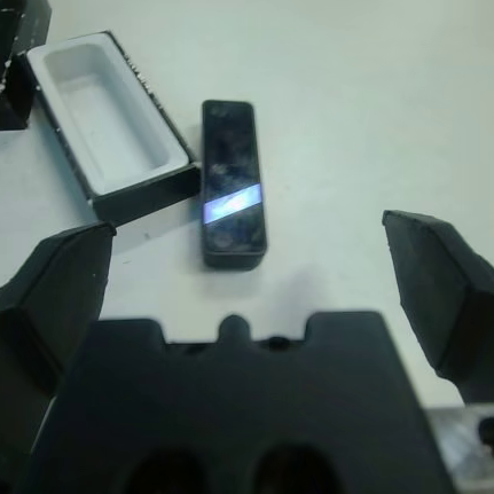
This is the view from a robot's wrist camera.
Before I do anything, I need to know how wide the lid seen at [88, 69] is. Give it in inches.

about 1.9 inches

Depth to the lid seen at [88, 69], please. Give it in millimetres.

about 189 millimetres

